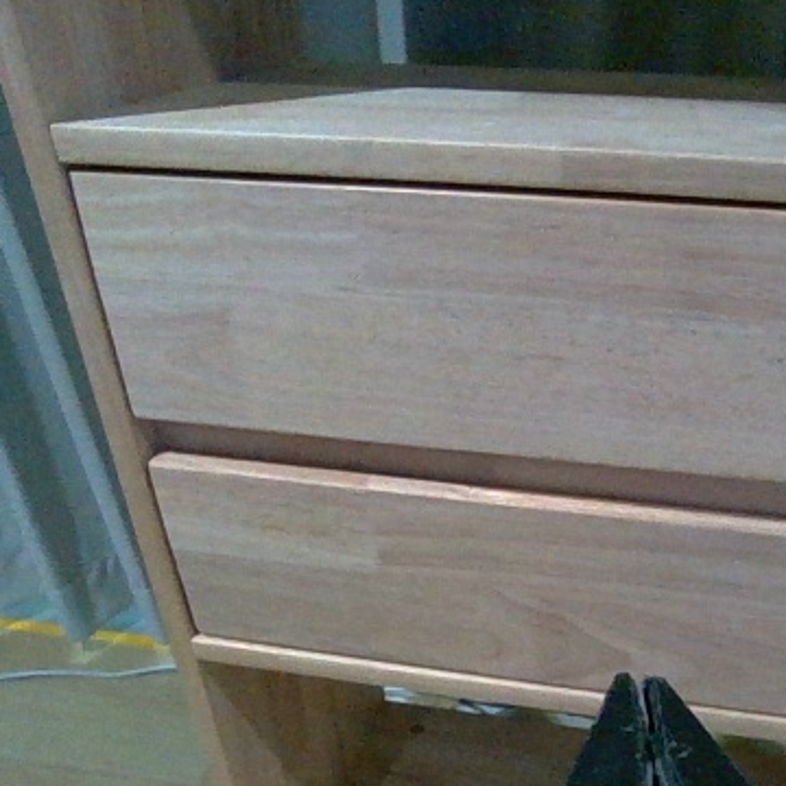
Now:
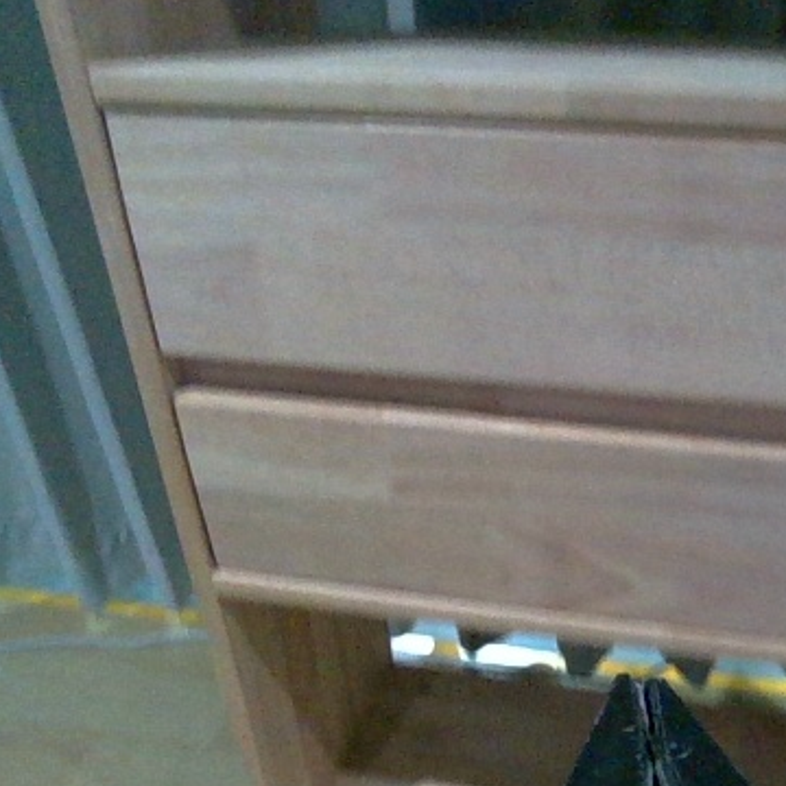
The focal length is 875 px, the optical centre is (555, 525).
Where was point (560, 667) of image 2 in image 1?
hidden
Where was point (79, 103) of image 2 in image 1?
[42, 163]
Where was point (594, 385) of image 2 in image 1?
[592, 458]
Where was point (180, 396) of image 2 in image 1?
[154, 460]
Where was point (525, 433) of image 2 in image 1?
[518, 505]
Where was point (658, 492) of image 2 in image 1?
[658, 566]
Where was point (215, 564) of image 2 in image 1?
[194, 629]
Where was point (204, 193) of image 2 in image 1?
[176, 255]
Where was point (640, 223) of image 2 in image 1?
[641, 294]
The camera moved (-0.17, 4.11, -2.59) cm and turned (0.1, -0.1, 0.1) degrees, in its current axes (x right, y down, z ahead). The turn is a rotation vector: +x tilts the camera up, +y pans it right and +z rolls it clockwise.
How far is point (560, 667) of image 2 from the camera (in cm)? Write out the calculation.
Same point in image 1: hidden, so can't triangulate
Estimated depth ≈ 102.1 cm
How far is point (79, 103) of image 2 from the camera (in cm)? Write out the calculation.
Same point in image 1: (42, 163)
Lens distortion: small
Corrected for the turn = (42, 163) rotated by (-0.1, 0.1, -0.1) degrees = (44, 166)
Parallax in y = 166 − 103 = 63 px
Pixels from centre = 166 − 525 = -359 px
Depth = (focal length × move down − pixels from centre × move ahead) / parallax = (875 × 4.11 − (-359) × (-2.59)) / 63 = (3596.25 − 929.81) / 63 = 2666.44 / 63 = 42.3 cm
